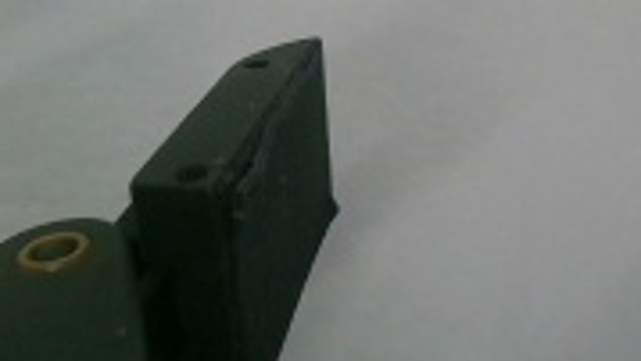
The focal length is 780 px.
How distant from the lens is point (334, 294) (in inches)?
5.57

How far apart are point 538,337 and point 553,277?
12mm

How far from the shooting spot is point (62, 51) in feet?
0.466

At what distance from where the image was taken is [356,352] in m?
0.140

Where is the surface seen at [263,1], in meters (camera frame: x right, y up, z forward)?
(-0.011, 0.035, 0.153)

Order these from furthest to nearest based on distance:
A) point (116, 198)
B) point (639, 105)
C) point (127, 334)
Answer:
point (639, 105)
point (116, 198)
point (127, 334)

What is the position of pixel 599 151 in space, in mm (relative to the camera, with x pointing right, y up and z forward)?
(60, 6, 162)

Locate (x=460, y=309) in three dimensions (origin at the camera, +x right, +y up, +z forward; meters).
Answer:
(0.026, -0.024, 0.146)

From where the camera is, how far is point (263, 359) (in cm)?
8.2

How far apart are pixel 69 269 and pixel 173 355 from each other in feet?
0.043

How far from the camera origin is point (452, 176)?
0.500 feet

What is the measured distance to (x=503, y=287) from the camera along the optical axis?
0.149 m

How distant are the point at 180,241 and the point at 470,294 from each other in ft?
0.279

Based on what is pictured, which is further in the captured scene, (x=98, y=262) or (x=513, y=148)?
(x=513, y=148)

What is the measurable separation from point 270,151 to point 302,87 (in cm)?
1.4

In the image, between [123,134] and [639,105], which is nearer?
[123,134]

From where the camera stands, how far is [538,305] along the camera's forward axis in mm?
149

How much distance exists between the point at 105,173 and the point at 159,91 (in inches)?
0.67

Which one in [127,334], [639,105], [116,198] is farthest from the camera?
[639,105]

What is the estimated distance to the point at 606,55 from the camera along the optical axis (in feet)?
0.556

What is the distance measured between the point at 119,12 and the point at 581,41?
3.81 inches

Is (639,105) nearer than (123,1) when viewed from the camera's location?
No

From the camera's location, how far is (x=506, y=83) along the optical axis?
16.1 centimetres
